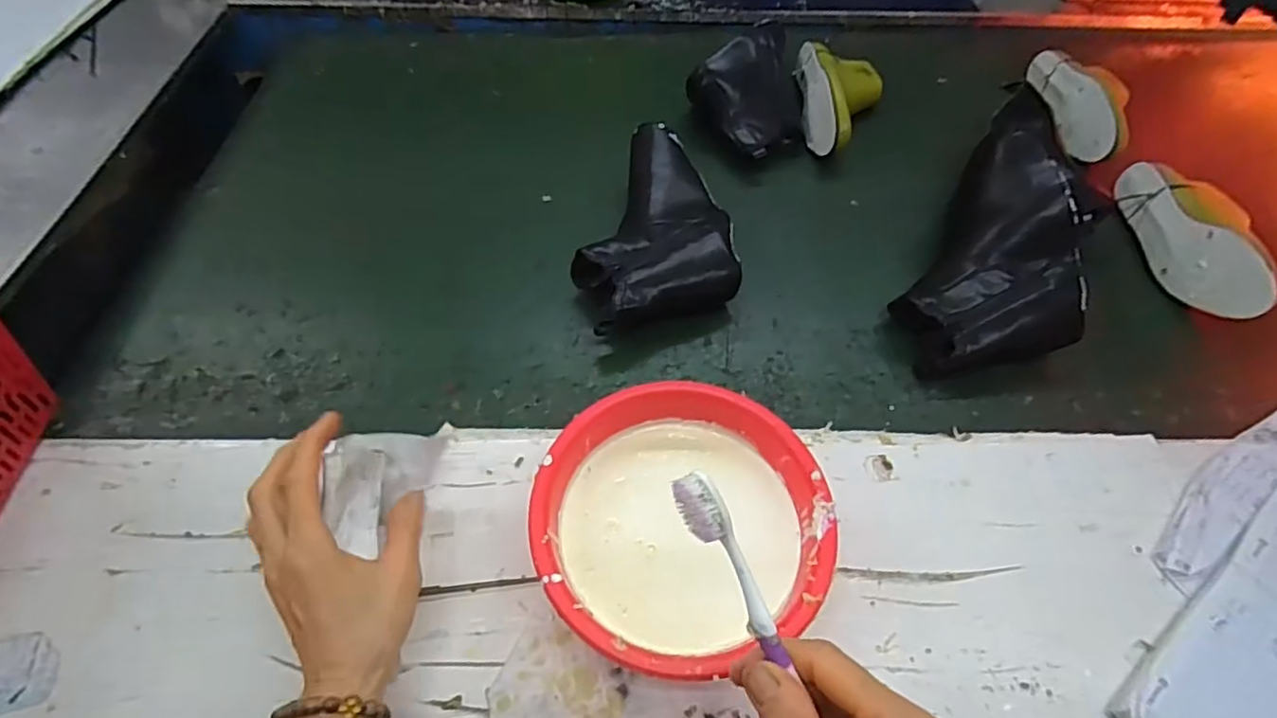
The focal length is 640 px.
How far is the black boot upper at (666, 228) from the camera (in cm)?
67.3
